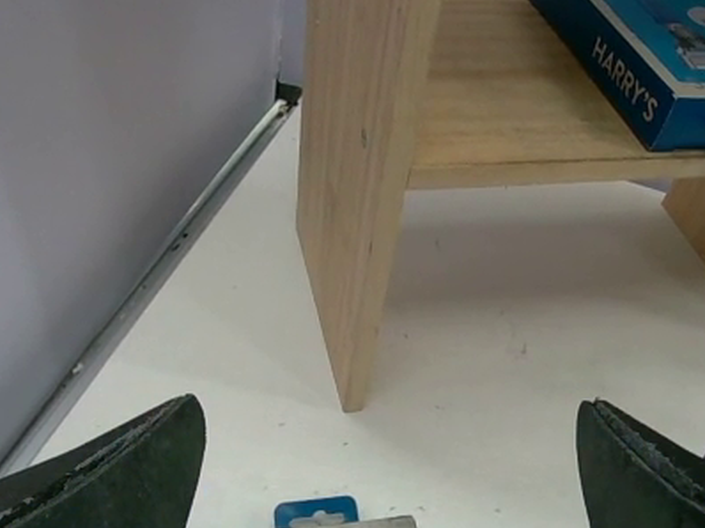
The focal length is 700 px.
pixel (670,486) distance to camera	0.09 metres
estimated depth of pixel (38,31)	0.41 metres
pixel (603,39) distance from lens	0.42 metres
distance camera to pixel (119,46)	0.49 metres
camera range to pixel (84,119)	0.47 metres
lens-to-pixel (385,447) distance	0.47 metres
